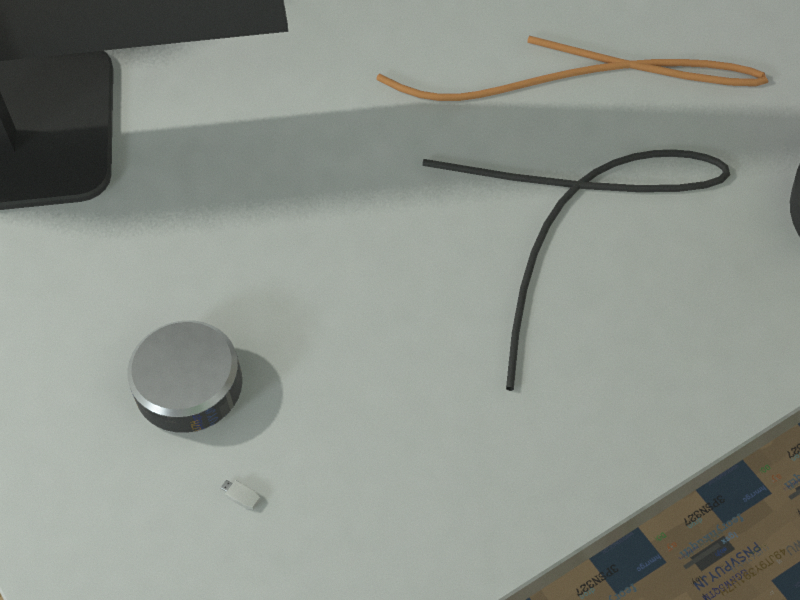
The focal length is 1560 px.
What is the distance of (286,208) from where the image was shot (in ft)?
4.30

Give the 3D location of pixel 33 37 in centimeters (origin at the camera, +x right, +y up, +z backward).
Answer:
(-29.7, 21.3, -126.7)

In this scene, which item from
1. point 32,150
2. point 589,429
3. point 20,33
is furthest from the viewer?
point 32,150

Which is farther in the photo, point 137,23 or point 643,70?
point 643,70

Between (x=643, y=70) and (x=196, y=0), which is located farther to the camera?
(x=643, y=70)

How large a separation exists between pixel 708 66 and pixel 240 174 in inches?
16.43

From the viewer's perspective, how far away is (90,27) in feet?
4.14

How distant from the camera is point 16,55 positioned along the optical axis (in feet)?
4.21

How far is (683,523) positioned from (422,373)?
2.709 feet

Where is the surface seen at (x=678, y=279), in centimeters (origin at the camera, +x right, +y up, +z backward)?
(22.3, 1.6, -125.1)

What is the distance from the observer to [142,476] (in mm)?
1183

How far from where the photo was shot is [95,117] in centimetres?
136.2

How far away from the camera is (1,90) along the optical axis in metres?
1.38

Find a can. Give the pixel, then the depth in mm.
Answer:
[185, 376], 1187 mm

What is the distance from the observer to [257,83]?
1.39 meters

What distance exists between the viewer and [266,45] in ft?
4.62

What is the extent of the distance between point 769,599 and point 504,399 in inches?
32.36

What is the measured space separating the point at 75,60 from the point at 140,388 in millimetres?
366
